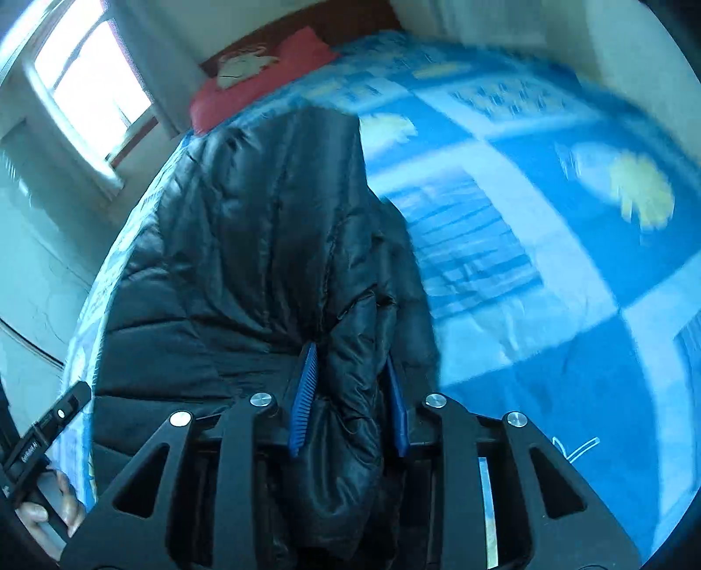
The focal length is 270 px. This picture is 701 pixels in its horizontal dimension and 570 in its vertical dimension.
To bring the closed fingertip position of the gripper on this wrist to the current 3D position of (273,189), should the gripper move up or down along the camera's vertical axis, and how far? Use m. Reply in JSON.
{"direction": "up", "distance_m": 0.087}

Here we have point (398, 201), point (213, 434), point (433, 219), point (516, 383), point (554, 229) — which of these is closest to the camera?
point (213, 434)

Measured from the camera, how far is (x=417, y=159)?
0.266m

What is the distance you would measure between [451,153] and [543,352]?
217mm

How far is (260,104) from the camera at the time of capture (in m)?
0.847

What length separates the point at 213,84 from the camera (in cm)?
101.8

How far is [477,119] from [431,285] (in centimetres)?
25.6

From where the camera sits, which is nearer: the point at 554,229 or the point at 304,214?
the point at 304,214

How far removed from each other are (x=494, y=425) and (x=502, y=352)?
8.6 centimetres

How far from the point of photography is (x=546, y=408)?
110mm

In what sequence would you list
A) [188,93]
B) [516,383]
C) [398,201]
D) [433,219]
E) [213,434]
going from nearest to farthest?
[213,434], [516,383], [433,219], [398,201], [188,93]

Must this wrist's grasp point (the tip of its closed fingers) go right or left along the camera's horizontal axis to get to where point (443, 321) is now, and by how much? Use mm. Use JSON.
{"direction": "right", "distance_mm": 57}

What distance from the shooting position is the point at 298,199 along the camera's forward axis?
13.4 cm

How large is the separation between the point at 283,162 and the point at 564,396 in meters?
0.207

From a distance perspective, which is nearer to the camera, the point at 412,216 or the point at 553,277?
the point at 553,277

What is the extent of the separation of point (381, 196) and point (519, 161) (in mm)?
148

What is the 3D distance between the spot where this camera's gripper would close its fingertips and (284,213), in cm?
8.2

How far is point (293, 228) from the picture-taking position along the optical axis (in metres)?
0.135

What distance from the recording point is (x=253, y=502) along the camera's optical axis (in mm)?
38

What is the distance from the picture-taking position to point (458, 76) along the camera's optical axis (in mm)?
378

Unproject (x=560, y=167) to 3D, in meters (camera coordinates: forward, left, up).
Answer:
(0.184, -0.202, 0.112)

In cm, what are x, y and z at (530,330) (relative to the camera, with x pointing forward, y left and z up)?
(13.7, -11.0, -2.9)

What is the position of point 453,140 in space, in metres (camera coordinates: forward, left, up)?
(0.263, -0.117, 0.165)

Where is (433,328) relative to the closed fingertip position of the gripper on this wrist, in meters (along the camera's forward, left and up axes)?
(0.035, -0.050, 0.008)

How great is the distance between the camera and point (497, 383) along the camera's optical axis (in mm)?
131

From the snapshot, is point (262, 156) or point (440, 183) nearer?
point (262, 156)

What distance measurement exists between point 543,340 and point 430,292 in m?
0.084
